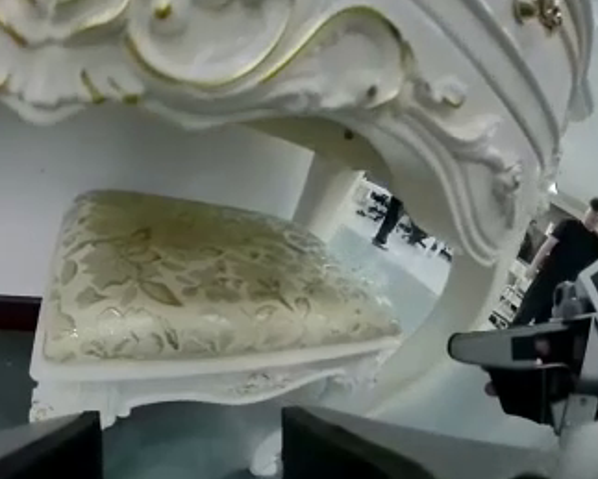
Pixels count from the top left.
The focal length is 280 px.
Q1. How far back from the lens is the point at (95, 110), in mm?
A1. 344 millimetres

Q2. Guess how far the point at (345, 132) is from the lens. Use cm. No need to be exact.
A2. 52 centimetres

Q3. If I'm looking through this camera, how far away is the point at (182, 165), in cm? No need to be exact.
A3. 48 centimetres

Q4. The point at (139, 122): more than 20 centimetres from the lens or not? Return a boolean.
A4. true

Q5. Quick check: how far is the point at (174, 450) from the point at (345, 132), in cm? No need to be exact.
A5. 65 centimetres

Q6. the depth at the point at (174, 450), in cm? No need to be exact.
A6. 39 centimetres

